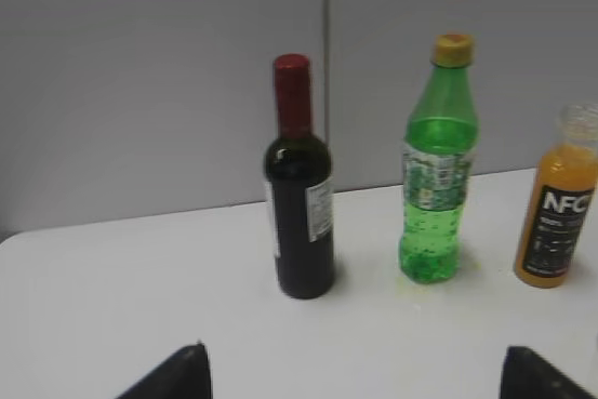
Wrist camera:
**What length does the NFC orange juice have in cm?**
18.7cm

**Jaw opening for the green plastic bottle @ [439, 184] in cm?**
6.1cm

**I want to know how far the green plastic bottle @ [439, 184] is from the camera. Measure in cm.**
47.0cm

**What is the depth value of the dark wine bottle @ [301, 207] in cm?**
45.7cm

